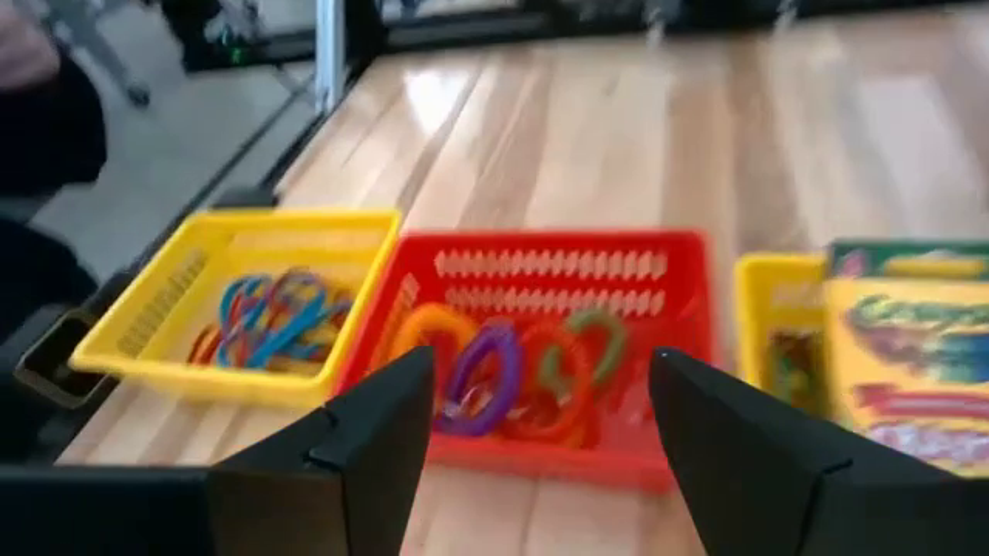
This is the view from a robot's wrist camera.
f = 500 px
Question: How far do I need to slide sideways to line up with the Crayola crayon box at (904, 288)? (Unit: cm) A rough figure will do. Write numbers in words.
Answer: Fourteen centimetres to the right

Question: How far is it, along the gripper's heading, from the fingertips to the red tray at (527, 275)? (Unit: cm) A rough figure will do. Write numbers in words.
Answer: Fifteen centimetres

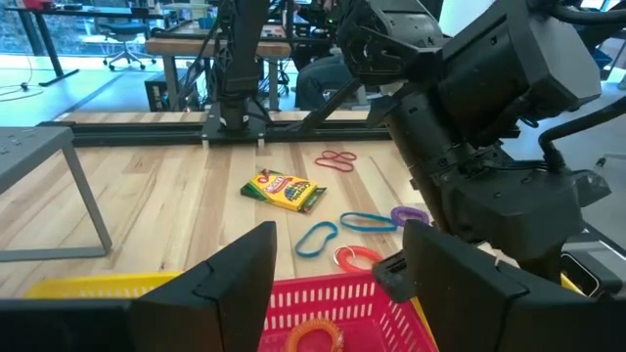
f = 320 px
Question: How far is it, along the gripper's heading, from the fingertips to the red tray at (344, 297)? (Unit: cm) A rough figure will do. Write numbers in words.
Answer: Fourteen centimetres

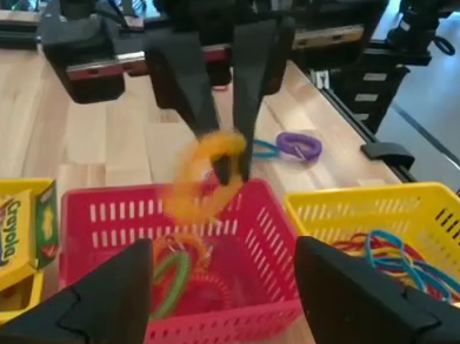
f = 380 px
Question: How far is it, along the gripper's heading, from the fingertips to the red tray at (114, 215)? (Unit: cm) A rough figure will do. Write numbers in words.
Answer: Sixteen centimetres

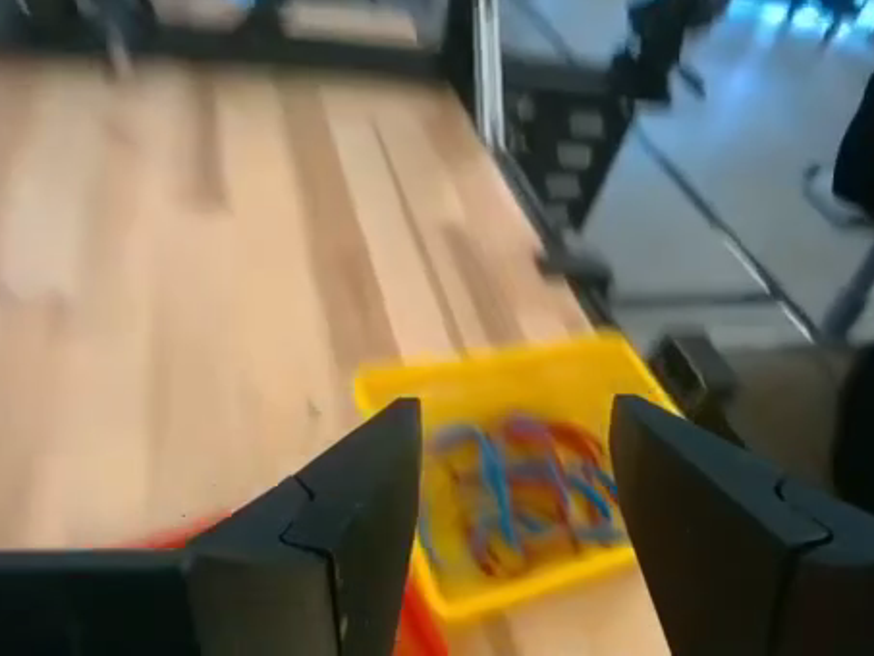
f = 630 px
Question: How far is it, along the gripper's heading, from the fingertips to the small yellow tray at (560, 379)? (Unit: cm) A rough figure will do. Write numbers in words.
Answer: Twenty-one centimetres

